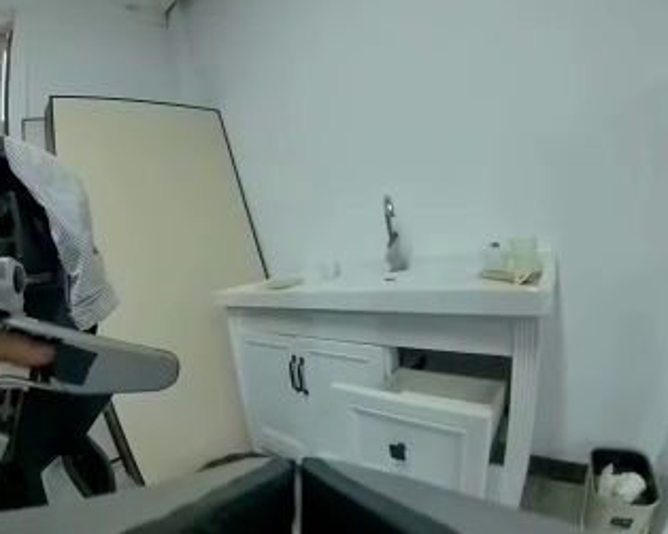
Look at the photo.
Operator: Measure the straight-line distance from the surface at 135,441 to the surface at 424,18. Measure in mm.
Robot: Estimated: 1841 mm.
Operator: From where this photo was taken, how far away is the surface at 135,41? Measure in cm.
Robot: About 161.3 cm from the camera.
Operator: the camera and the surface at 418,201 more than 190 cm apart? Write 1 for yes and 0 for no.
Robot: 0
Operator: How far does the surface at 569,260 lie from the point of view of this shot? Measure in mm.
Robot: The camera is 849 mm from the surface at 569,260.
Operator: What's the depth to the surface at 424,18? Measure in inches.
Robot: Roughly 38.5 in.
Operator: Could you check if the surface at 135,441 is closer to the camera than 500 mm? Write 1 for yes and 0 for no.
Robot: 0
